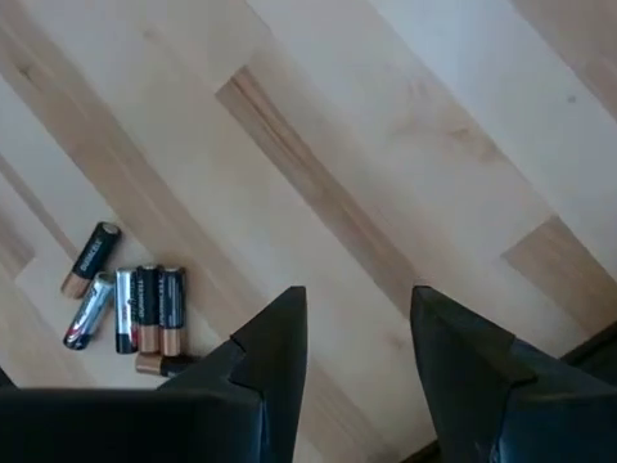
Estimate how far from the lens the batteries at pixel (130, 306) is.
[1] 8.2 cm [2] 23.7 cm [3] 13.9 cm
[2] 23.7 cm
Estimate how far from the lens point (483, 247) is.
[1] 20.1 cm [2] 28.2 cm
[1] 20.1 cm
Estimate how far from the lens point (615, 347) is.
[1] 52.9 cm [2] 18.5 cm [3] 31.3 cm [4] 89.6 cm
[2] 18.5 cm
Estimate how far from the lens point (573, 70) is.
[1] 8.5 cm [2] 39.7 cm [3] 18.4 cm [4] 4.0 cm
[3] 18.4 cm
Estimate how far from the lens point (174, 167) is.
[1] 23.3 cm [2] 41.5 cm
[1] 23.3 cm
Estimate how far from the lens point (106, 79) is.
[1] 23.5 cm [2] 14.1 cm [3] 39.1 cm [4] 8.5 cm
[1] 23.5 cm
